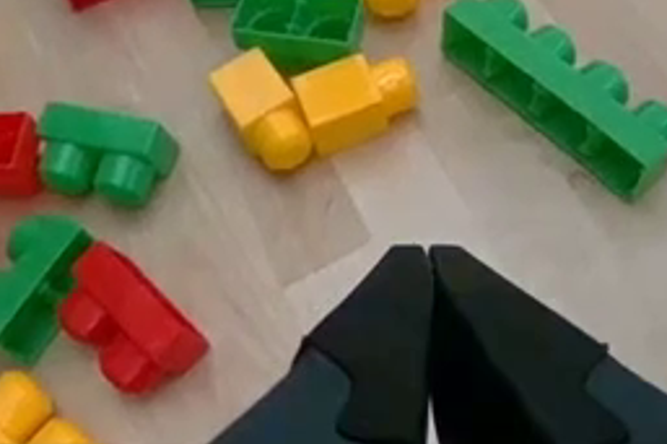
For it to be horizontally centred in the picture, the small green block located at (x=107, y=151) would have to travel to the right.
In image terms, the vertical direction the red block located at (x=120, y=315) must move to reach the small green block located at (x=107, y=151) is up.
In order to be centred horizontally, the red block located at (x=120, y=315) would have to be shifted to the right.
